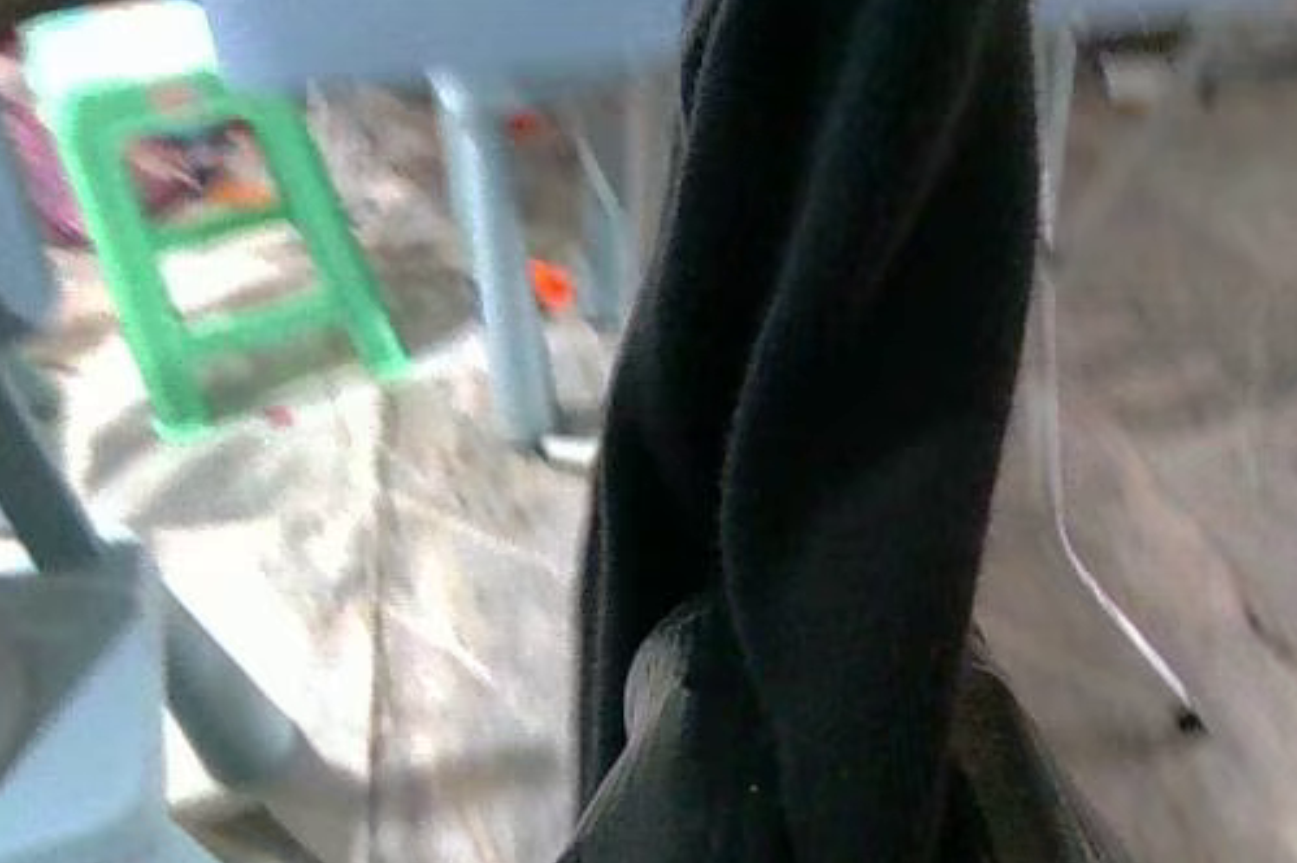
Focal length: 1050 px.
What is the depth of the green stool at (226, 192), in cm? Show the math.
True span ≈ 26.8 cm
Endpoints: (94, 242), (318, 159)
Span in the image = √((318 - 94)² + (242 - 159)²) = 239 px
Distance from the camera = focal length · true span / span in the image = 1050 · 26.8 / 239 = 117.7 cm
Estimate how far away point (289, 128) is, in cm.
120.8
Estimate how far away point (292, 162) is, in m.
1.23
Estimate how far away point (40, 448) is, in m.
0.75
